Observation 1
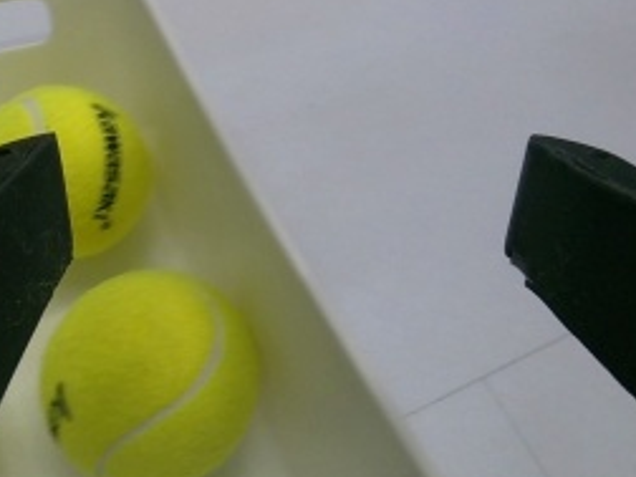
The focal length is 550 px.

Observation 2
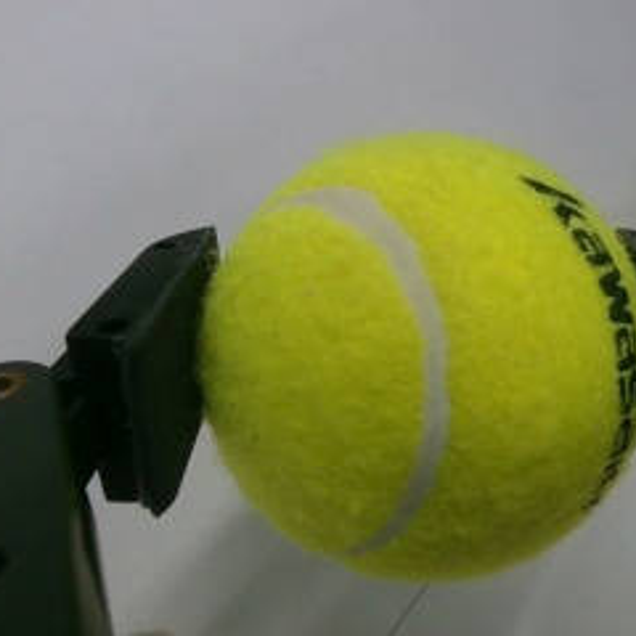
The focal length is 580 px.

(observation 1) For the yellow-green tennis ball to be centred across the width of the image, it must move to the right.
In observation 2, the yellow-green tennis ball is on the right.
